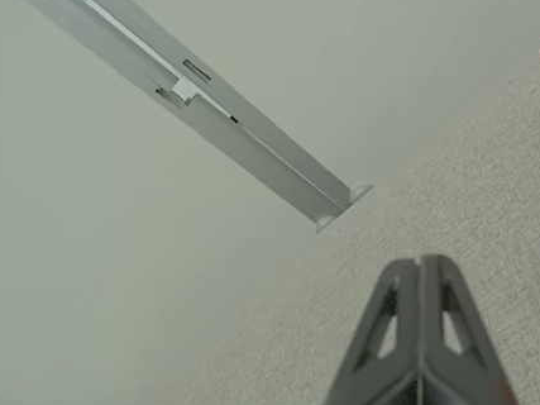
From the camera's viewpoint, is the surface at (249, 17) closer in than the surface at (130, 236)? Write 1 for yes and 0 for no.
1
So how far away from us is the surface at (354, 191) in this picture? A rough figure will do.
85 centimetres
Pick the nearer of the surface at (125, 334) and the surface at (484, 17).
The surface at (484, 17)
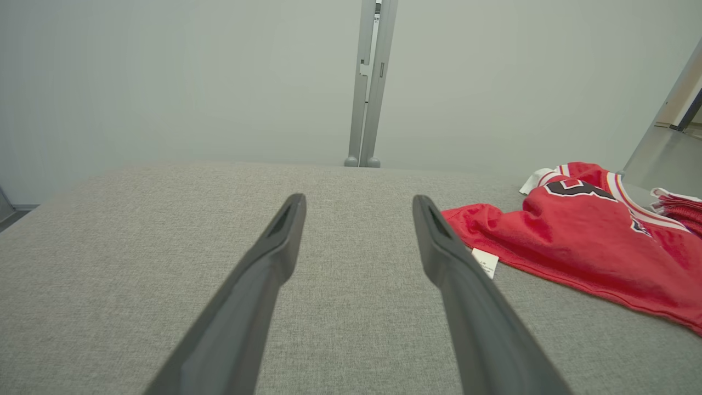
From the camera's viewpoint, is the surface at (368, 201) closer in than the surface at (589, 333)? Write 1 for yes and 0 for no.
0
So how far away from us is the surface at (126, 311) in this picture? A rough figure will do.
20 centimetres
Pick the nearer of the surface at (139, 44) and the surface at (181, 381).
The surface at (181, 381)
